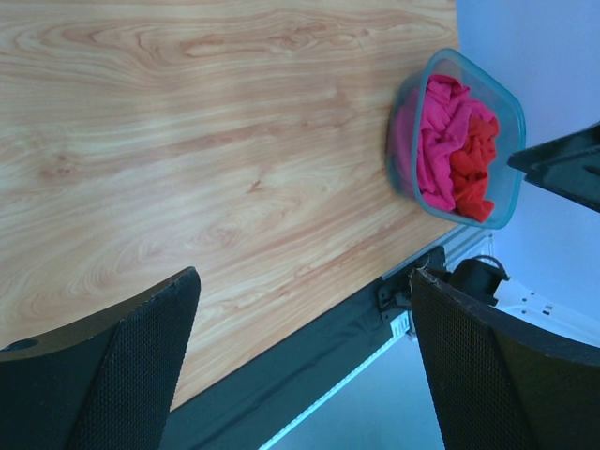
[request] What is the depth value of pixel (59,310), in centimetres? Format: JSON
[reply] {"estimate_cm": 32.0}
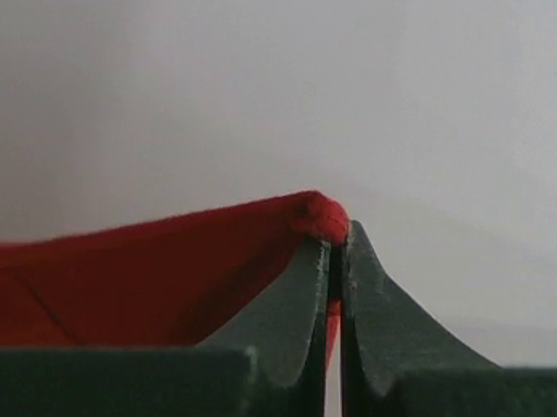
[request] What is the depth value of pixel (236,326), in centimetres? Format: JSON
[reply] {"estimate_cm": 8.9}
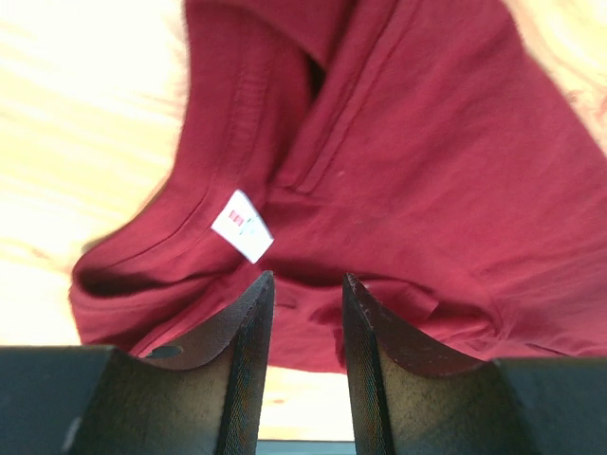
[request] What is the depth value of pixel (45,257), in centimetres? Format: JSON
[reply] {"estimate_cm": 17.3}
